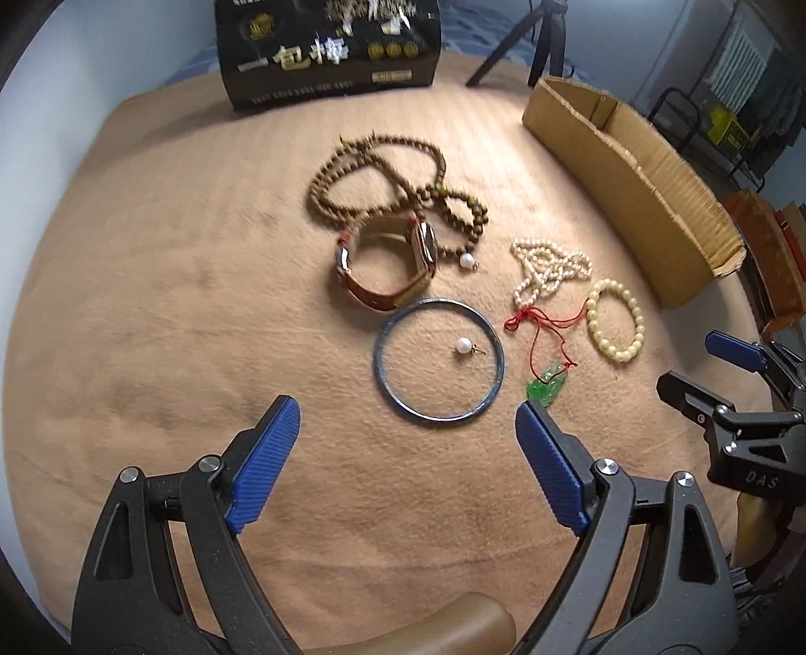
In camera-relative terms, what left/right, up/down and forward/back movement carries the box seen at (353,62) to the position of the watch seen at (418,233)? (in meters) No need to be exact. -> 0.06 m right, 0.21 m down, 0.06 m back.
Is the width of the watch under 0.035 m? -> No.
